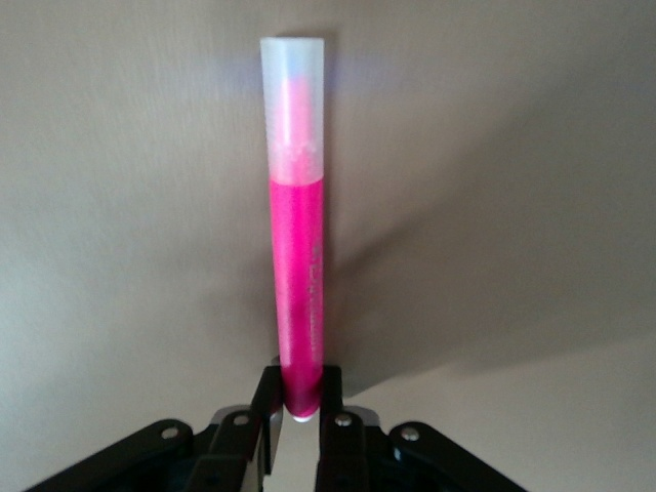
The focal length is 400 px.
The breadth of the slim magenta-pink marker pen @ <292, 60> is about 15 mm.
